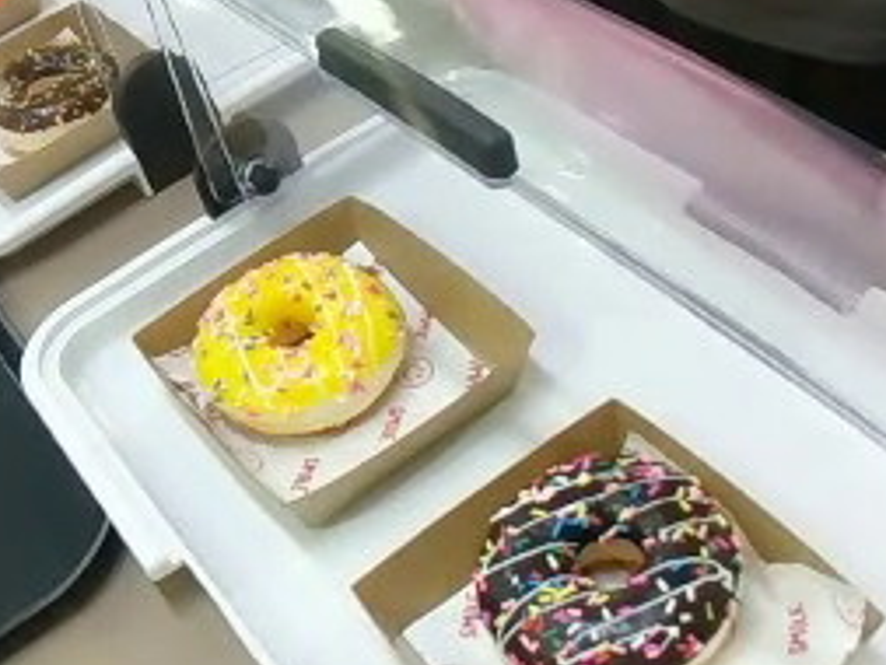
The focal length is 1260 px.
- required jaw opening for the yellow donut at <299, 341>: 9.1 cm
